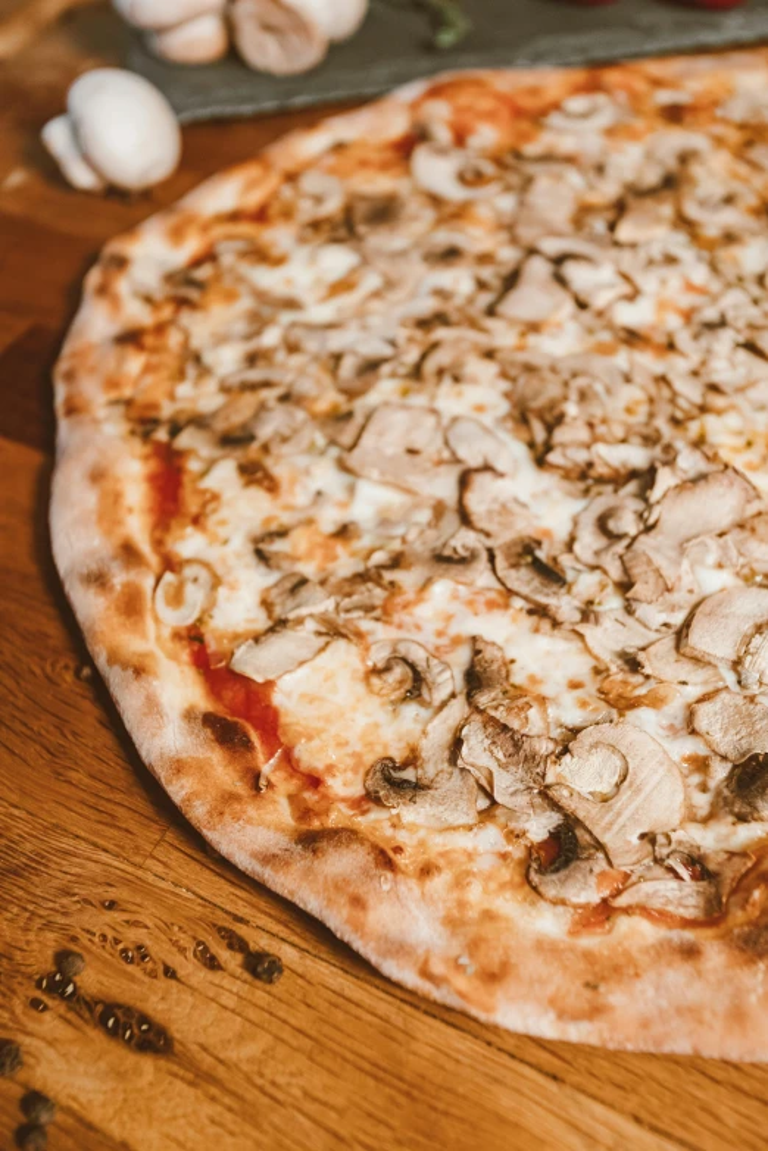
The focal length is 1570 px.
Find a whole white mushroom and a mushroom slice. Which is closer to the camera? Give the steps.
Whole white mushroom: pixel (115, 133), depth ~ 56.1 cm
Mushroom slice: pixel (620, 788), depth ~ 39.6 cm
Depths: 39.6 < 56.1
Answer: mushroom slice
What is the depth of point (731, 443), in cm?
47.0
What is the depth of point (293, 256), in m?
0.54
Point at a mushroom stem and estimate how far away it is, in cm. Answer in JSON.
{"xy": [69, 155], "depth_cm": 58.1}
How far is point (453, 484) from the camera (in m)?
0.47
